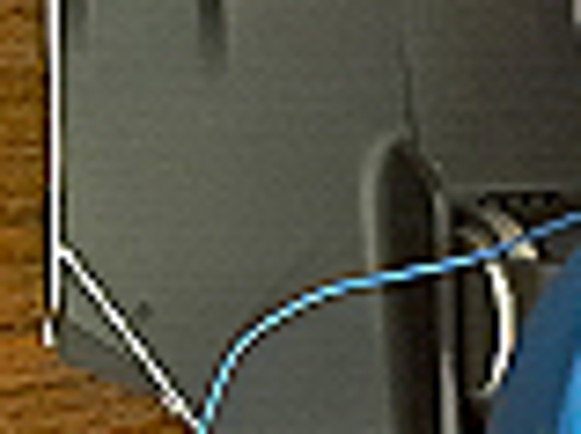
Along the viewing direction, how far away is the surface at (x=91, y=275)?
40.0 cm
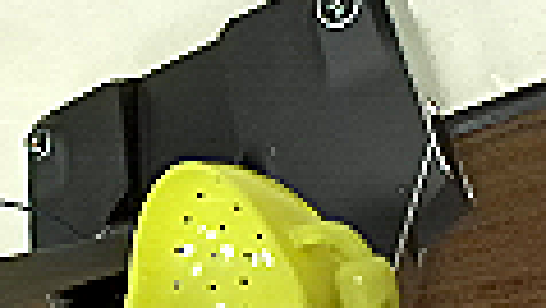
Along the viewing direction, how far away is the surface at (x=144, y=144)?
65.3 cm
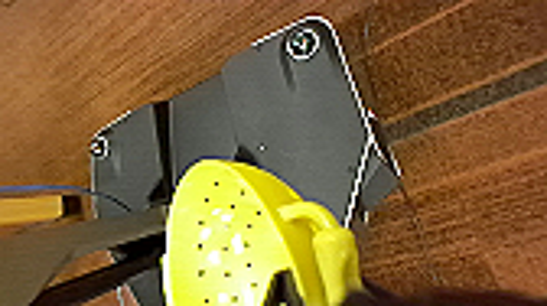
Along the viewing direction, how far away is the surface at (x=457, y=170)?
65.1 cm
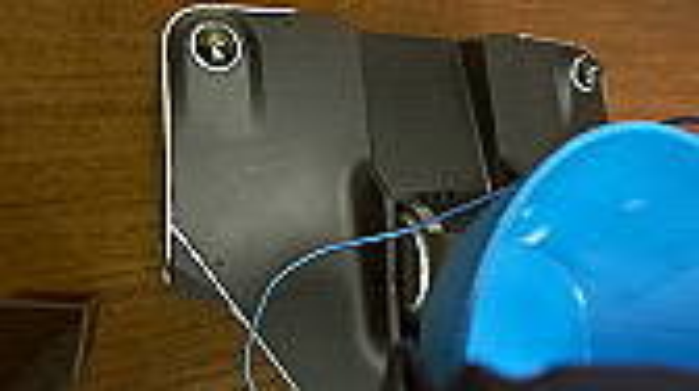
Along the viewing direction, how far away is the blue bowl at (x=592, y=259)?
18.8 cm
